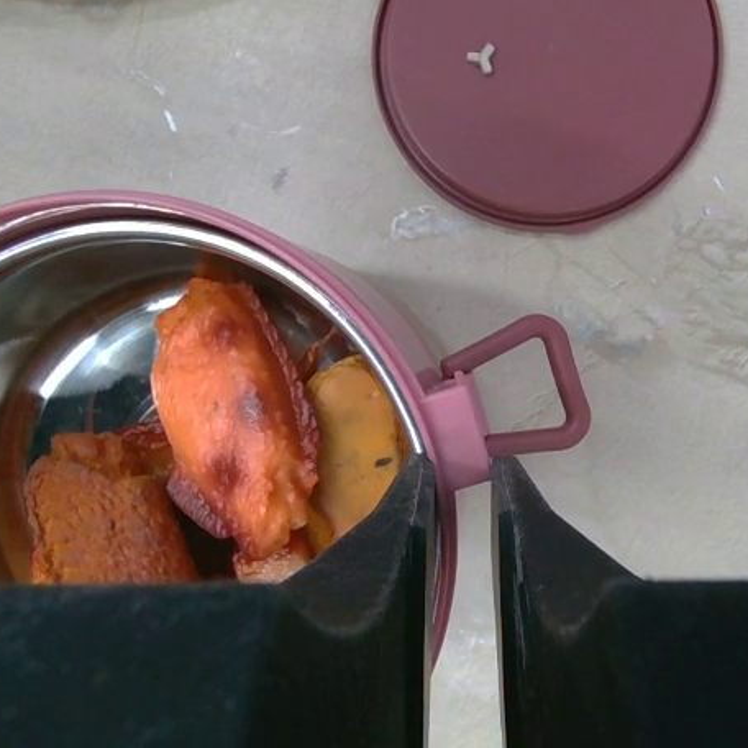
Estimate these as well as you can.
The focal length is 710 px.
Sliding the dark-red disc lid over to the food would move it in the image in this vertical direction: down.
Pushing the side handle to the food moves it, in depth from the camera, closer
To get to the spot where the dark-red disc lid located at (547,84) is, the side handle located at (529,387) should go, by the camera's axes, 1 cm right, 13 cm up and 1 cm back.
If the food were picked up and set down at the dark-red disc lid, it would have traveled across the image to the right.
